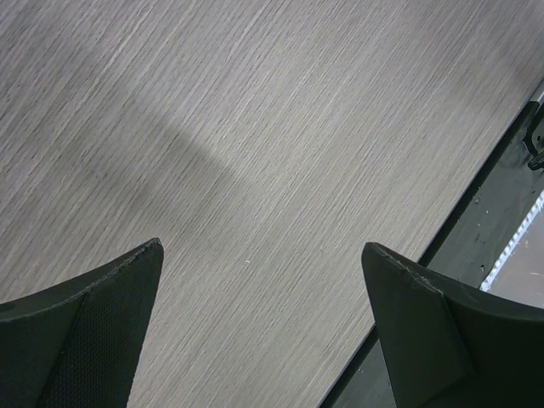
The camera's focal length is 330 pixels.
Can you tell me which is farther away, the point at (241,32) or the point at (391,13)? The point at (391,13).
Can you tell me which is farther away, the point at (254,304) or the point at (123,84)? The point at (254,304).
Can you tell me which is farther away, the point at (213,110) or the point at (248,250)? The point at (248,250).
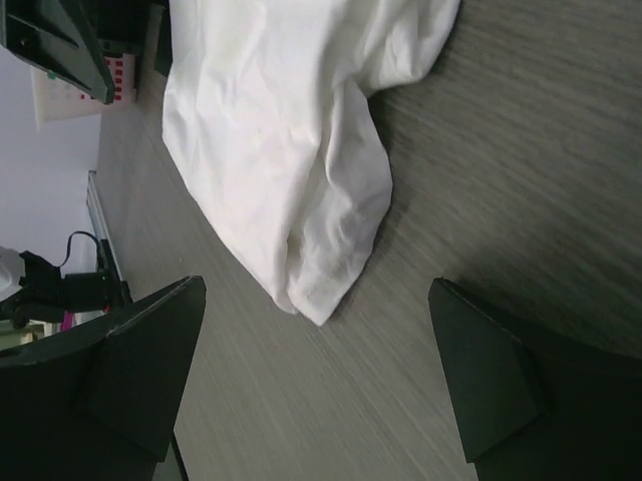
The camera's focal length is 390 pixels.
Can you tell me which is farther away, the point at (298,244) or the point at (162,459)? The point at (298,244).
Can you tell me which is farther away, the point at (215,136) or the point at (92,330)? The point at (215,136).
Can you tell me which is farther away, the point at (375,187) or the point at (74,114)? The point at (74,114).
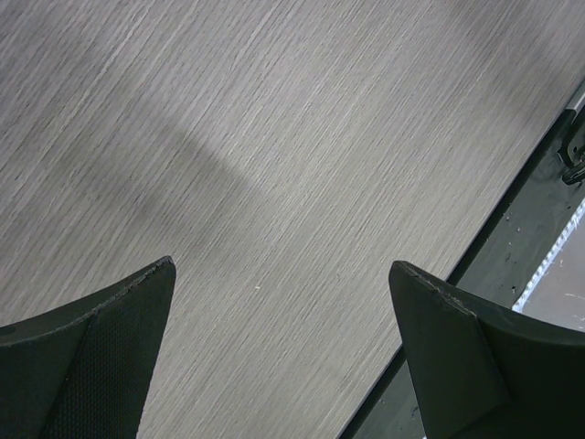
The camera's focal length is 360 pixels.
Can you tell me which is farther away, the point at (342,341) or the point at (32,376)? The point at (342,341).
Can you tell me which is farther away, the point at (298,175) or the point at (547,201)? The point at (547,201).
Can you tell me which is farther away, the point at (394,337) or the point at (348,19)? The point at (394,337).
